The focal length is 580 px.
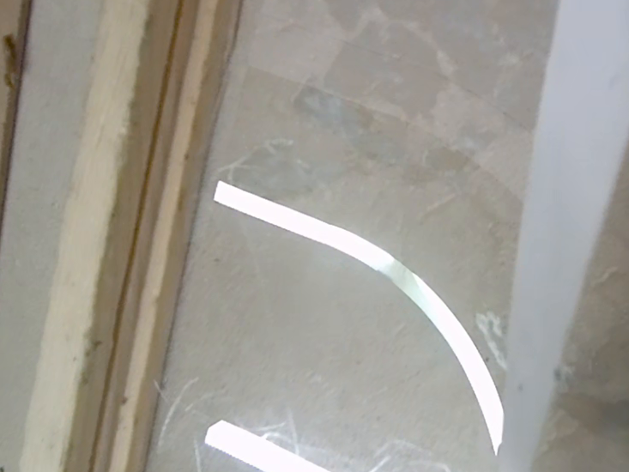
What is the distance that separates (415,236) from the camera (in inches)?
5.40

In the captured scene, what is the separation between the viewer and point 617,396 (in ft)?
0.375

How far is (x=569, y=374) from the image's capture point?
0.120m

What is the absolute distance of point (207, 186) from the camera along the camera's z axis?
0.547ft

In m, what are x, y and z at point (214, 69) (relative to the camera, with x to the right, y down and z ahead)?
(-0.023, -0.040, 0.162)

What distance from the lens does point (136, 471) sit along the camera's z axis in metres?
0.181

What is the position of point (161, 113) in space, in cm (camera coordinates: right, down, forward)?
(-3.4, -2.8, 15.8)

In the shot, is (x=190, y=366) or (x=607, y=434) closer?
(x=607, y=434)

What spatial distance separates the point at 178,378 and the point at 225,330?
0.77 inches

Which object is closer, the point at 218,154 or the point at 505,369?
the point at 505,369

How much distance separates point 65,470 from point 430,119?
0.120 metres

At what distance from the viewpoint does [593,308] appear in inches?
4.57

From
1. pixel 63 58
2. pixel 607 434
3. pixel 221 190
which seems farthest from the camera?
pixel 63 58

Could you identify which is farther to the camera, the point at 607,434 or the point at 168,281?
the point at 168,281

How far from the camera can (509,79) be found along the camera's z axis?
123 millimetres

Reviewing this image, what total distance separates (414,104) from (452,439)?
0.075 metres

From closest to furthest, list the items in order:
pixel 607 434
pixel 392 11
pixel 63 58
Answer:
pixel 607 434 → pixel 392 11 → pixel 63 58

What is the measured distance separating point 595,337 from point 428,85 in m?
0.066

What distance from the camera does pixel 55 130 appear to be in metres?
0.194

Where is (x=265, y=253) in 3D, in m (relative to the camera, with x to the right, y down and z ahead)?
(-0.010, 0.004, 0.159)

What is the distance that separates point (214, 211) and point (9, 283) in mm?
75

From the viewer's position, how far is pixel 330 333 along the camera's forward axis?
0.494 feet

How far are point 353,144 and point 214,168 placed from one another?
0.040 meters
